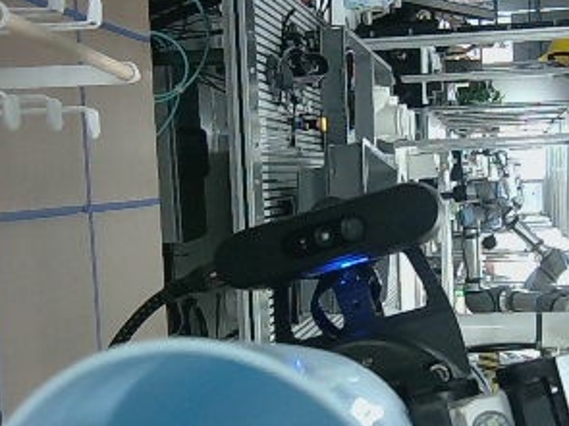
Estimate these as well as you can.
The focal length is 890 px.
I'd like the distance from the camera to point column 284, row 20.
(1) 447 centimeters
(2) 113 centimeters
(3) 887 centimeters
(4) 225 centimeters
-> 4
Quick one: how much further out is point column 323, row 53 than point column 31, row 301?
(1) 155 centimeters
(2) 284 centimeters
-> 1
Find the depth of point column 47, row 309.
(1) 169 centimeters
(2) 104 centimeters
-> 2
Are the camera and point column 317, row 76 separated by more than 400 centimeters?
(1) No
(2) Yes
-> 1
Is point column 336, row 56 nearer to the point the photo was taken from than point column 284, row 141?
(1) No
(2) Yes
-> 1
